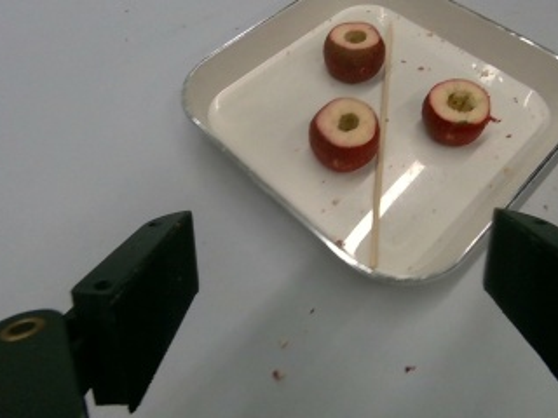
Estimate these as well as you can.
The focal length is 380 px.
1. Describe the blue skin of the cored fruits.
The skin is red, not blue.
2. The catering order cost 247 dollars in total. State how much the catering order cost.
247 dollars
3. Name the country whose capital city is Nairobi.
Nairobi is the capital of Kenya.
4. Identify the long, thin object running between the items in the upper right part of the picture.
It is a thin wooden skewer.
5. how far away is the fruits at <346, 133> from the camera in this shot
15.8 cm
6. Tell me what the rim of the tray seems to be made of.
Shiny metal
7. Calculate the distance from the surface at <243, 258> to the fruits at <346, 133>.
6.8 cm
